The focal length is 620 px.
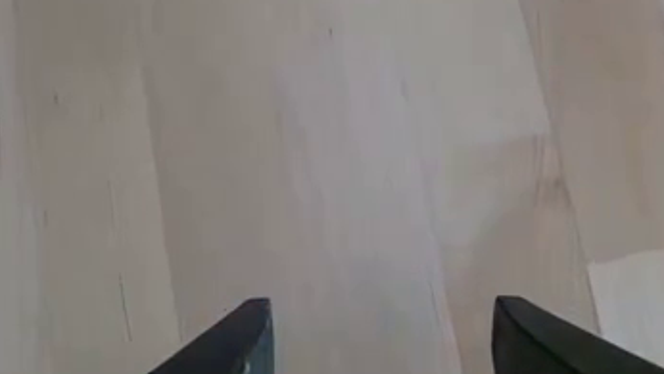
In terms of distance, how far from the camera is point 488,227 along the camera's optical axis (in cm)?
21.5

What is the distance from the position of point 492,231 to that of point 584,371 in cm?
14.0

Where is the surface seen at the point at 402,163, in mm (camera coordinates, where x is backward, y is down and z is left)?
(-221, -8, -24)

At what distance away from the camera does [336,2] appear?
234mm

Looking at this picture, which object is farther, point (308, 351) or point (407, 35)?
point (407, 35)

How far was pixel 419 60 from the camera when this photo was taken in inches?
8.98

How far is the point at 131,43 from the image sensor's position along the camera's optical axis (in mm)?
236

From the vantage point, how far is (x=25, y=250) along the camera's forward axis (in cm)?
22.3

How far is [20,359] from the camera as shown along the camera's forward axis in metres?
0.21

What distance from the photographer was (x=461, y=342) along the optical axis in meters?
0.21

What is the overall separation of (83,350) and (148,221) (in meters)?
0.05

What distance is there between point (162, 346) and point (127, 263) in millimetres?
32

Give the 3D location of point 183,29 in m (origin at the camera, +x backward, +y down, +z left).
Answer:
(-0.236, -0.059, 0.056)

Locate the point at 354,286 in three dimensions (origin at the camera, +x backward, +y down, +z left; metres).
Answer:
(-0.213, 0.034, -0.007)

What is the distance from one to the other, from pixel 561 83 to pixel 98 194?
0.17m

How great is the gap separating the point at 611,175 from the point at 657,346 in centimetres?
5.8

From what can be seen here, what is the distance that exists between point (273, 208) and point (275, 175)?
0.46 inches

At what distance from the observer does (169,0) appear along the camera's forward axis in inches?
9.40

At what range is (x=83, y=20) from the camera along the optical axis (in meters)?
0.24

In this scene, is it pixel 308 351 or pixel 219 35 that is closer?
pixel 308 351
